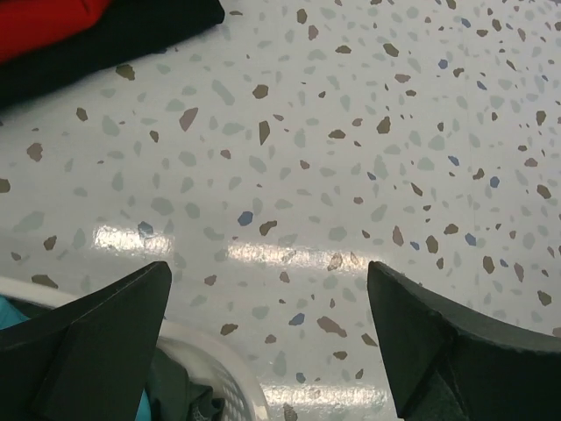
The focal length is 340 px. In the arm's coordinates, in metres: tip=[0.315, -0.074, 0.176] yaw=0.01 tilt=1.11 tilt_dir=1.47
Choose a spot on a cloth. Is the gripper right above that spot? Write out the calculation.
Cloth: at (135, 28)
Where the gripper would land: (236, 287)
Gap right in the picture ≈ -0.101 m
Gap up in the picture ≈ 0.224 m
Picture right, in the arm's axes = (cos(yaw), sin(yaw)) = (cos(0.01), sin(0.01)) = (1.000, 0.010)
Picture up, in the arm's axes = (-sin(yaw), cos(yaw)) = (-0.010, 1.000)
Move = gap right * picture right + gap up * picture up = -0.101 * (1.000, 0.010) + 0.224 * (-0.010, 1.000) = (-0.103, 0.223) m
Target = tip + move = (0.315, -0.074) + (-0.103, 0.223) = (0.212, 0.149) m
Length of the move = sqrt((-0.103)^2 + 0.223^2) = 0.246 m
Lined up (within 0.02 m)? 0.246 >= 0.02, so no
